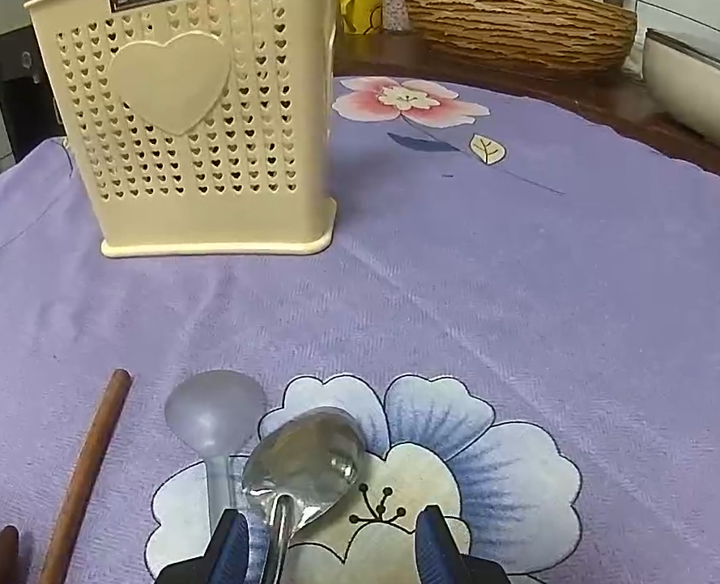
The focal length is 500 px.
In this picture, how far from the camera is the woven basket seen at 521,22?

About 58.7 cm.

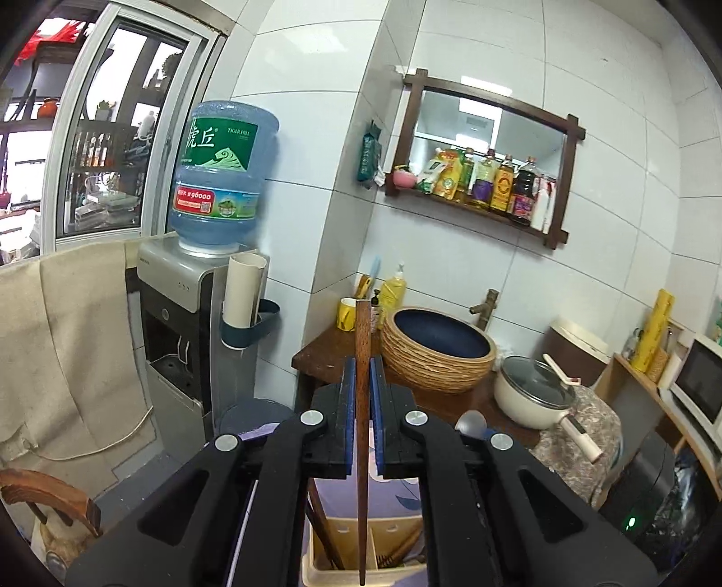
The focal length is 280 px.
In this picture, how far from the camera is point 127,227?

About 61.1 cm.

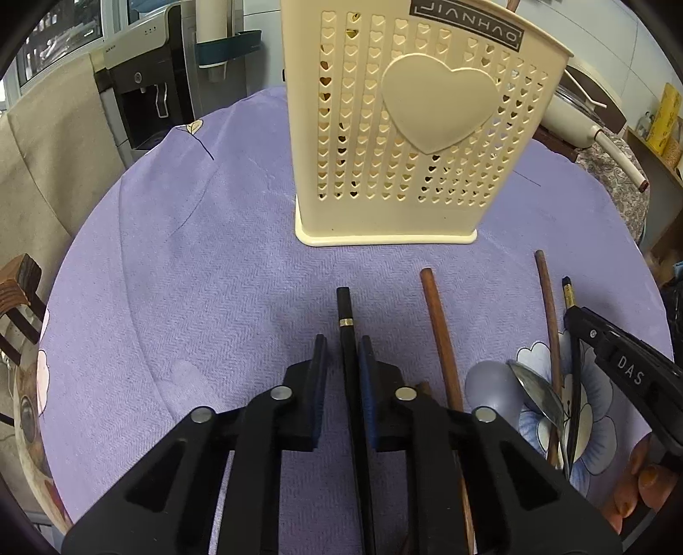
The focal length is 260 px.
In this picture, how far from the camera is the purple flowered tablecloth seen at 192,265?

About 15.0 cm.

